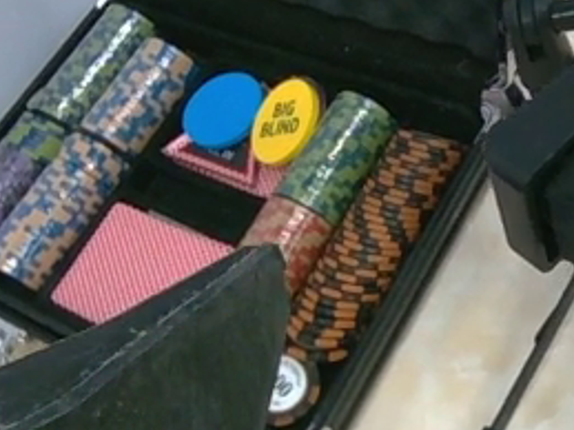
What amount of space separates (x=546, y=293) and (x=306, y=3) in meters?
0.226

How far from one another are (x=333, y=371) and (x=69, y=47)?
286 millimetres

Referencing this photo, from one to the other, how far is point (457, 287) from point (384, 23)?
0.155 m

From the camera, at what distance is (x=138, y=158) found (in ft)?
1.947

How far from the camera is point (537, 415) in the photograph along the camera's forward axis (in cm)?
44.0

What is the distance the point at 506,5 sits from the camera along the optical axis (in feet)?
1.021

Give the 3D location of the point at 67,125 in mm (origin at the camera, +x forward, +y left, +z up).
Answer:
(607, 121, 53)

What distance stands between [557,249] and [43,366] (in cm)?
7.9

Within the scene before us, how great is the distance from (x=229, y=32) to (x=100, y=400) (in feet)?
1.675

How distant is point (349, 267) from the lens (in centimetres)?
47.5

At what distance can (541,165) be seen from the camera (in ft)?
0.461

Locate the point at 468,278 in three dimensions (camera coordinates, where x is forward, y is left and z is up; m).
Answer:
(0.489, -0.093, -0.033)

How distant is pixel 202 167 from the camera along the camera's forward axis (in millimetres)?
581

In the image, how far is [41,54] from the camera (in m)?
0.669

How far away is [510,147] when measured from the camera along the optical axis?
14.5 centimetres

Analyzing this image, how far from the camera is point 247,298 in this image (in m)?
0.141

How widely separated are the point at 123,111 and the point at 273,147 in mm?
99

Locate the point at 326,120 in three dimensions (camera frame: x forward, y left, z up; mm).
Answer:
(519, -22, 50)
